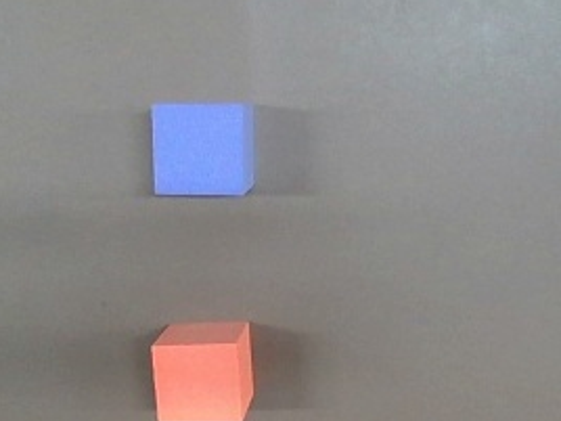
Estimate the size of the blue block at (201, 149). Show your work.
Actual size ≈ 6.5 cm
Opposite edges: (153, 149), (252, 149)
Size in the image = 252 − 153 = 99 px
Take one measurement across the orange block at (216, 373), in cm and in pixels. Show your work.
Actual size ≈ 7.0 cm
Opposite edges: (153, 373), (252, 373)
Size in the image = 252 − 153 = 99 px
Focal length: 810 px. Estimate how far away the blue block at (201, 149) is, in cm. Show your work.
Depth = focal length × actual size ÷ size in the image = 810 × 6.5 ÷ 99 = 53.2 cm
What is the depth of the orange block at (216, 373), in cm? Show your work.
Depth = focal length × actual size ÷ size in the image = 810 × 7.0 ÷ 99 = 57.3 cm
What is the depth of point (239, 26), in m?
0.574
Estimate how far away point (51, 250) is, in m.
0.622
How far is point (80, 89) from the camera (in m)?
0.591
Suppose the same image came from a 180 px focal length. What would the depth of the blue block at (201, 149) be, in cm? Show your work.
Depth = focal length × actual size ÷ size in the image = 180 × 6.5 ÷ 99 = 11.8 cm
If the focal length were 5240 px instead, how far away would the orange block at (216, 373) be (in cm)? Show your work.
Depth = focal length × actual size ÷ size in the image = 5240 × 7.0 ÷ 99 = 370.5 cm
